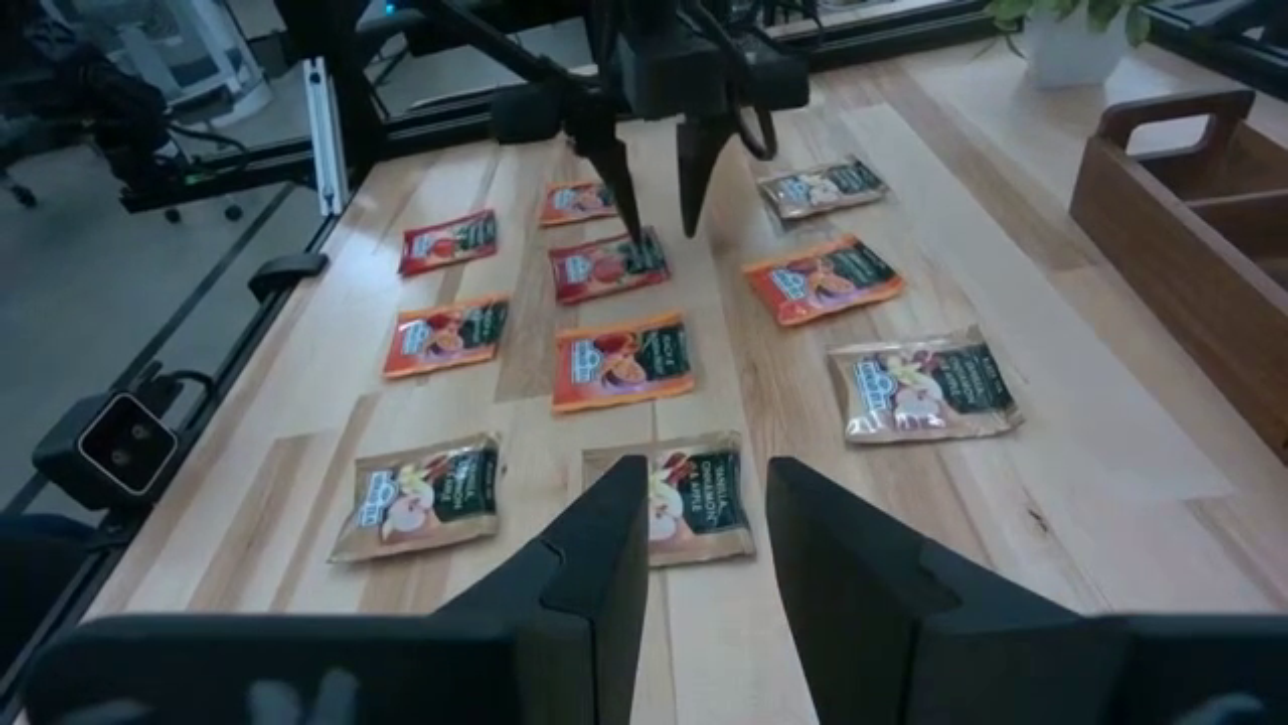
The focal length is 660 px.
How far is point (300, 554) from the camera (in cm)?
30.4
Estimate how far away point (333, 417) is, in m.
0.375
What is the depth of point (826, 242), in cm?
41.3
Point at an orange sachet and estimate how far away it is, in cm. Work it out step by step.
Position in the image: (624, 361)
Endpoints: (556, 374), (687, 351)
Apparent size = √((687 − 556)² + (374 − 351)²) = 133 px
Physical size ≈ 7.3 cm
Distance from the camera = focal length × physical size ÷ apparent size = 660 × 7.3 ÷ 133 = 36.2 cm
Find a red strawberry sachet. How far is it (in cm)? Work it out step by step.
Position in the image: (449, 242)
Endpoints: (403, 254), (496, 230)
Apparent size = √((496 − 403)² + (254 − 230)²) = 96 px
Physical size ≈ 7.5 cm
Distance from the camera = focal length × physical size ÷ apparent size = 660 × 7.5 ÷ 96 = 51.6 cm
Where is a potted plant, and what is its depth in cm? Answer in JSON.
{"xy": [1083, 41], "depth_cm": 48.3}
